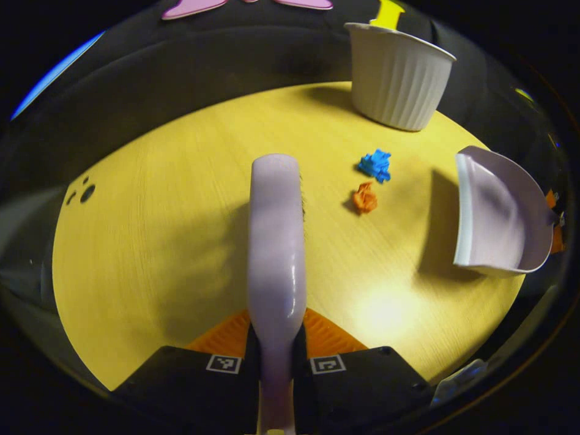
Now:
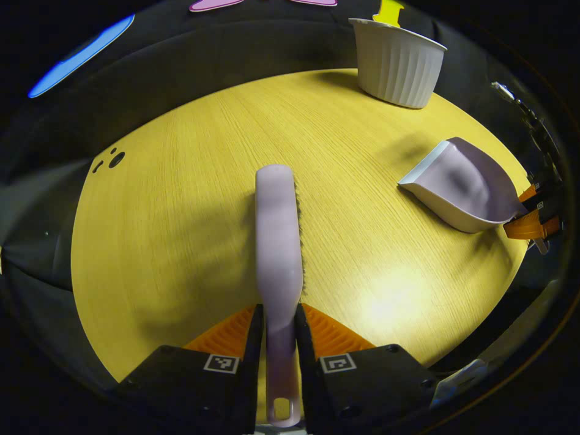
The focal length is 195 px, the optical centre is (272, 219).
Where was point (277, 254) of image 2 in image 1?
moved
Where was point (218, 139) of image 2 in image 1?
[200, 173]
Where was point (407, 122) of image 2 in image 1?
[404, 148]
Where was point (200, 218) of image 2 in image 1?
[196, 279]
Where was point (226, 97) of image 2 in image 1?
[204, 119]
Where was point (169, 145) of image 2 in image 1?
[143, 180]
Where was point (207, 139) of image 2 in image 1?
[187, 173]
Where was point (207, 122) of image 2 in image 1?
[185, 150]
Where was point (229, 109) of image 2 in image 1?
[209, 134]
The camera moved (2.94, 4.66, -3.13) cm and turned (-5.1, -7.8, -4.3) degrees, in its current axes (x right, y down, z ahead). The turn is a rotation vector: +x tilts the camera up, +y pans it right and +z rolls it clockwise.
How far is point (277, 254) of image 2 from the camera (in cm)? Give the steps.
Same point in image 1: it moved, so can't triangulate
Depth ≈ 12.4 cm
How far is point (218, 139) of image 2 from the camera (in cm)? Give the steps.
Same point in image 1: (200, 173)
Lens distortion: too large to triangulate
Depth ≈ 27.0 cm
